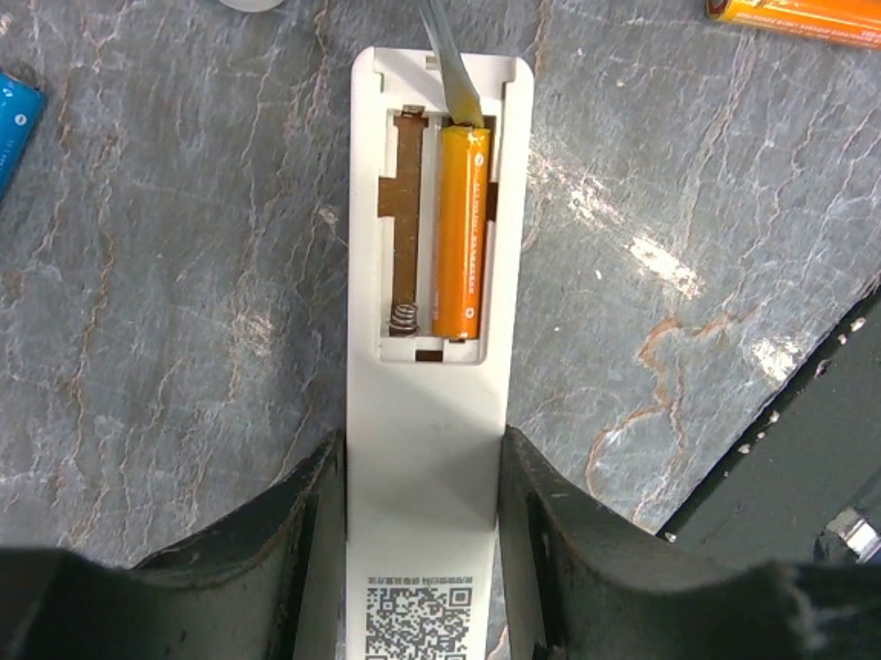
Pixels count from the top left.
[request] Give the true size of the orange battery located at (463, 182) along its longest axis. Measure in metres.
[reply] roughly 0.041 metres
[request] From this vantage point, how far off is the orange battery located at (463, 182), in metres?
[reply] roughly 0.116 metres
